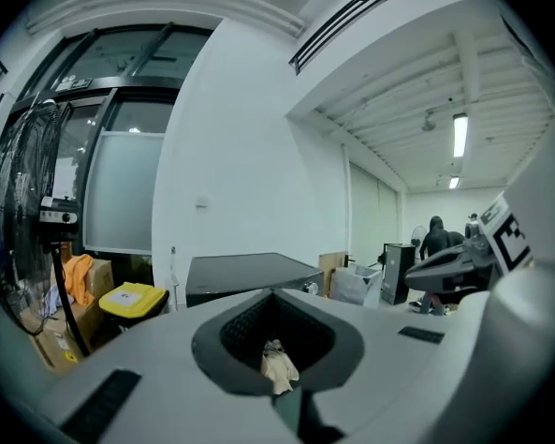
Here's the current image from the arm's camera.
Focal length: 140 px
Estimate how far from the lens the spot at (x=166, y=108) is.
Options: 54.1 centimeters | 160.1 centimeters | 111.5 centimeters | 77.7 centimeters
111.5 centimeters

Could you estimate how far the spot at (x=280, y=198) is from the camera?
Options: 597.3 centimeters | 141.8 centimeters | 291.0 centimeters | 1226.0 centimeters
141.8 centimeters

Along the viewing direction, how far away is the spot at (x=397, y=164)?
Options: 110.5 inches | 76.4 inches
110.5 inches

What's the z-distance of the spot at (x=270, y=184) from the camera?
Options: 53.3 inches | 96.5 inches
53.3 inches

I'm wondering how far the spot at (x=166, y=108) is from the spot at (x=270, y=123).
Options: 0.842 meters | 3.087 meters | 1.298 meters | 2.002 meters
1.298 meters

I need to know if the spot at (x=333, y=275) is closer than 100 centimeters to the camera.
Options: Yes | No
No

